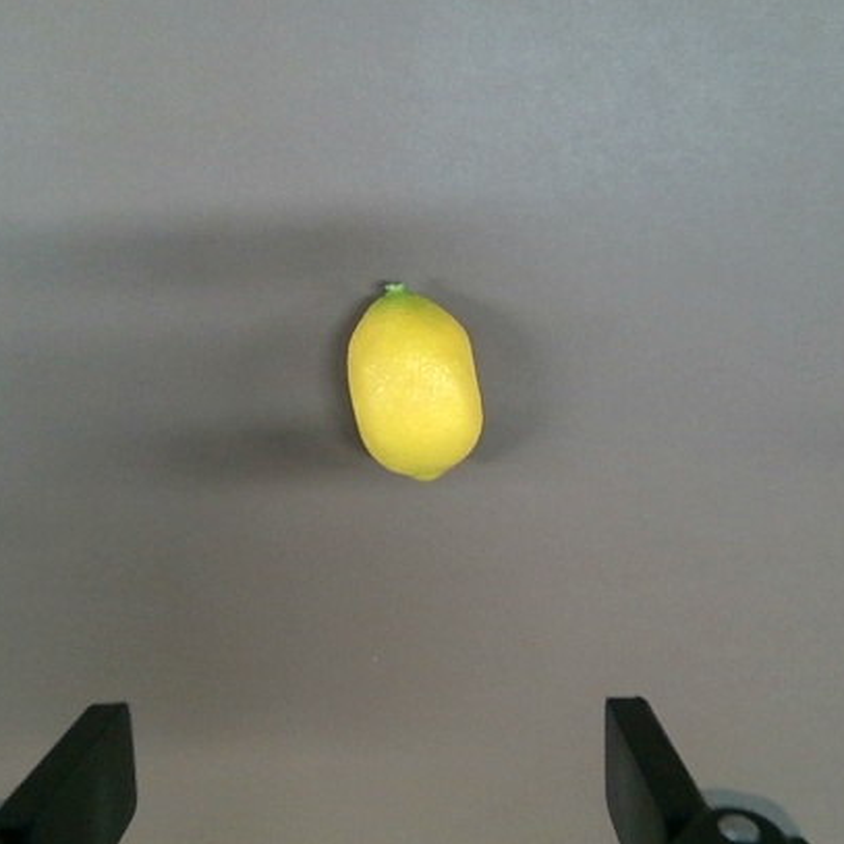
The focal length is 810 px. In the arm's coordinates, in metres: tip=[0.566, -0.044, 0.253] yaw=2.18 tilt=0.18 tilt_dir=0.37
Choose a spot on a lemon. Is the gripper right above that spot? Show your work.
Lemon: pixel (415, 399)
Going straight down, the gripper lands at: (414, 418)
Error right in the image: about 0.000 m
Error up in the image: about 0.009 m
Image right, in the arm's axes = (cos(yaw), sin(yaw)) = (cos(2.18), sin(2.18)) = (-0.572, 0.820)
Image up, in the arm's axes = (-sin(yaw), cos(yaw)) = (-0.820, -0.572)
Move = error right * image right + error up * image up = 0.000 * (-0.572, 0.820) + 0.009 * (-0.820, -0.572) = (-0.007, -0.005) m
Target = tip + move = (0.566, -0.044) + (-0.007, -0.005) = (0.559, -0.049) m
Length of the move = sqrt((-0.007)^2 + (-0.005)^2) = 0.009 m
Lined up (within 0.02 m)? 0.009 < 0.02, so yes
